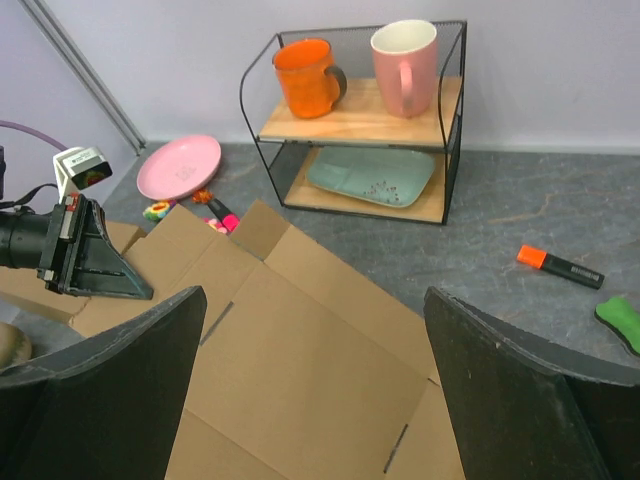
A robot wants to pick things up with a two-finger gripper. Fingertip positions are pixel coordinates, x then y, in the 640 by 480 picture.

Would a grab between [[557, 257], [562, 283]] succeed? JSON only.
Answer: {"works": true}

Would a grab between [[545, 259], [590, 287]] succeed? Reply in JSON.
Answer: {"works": false, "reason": "too_narrow"}

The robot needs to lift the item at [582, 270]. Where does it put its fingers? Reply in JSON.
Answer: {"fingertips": [[551, 289], [563, 251]]}

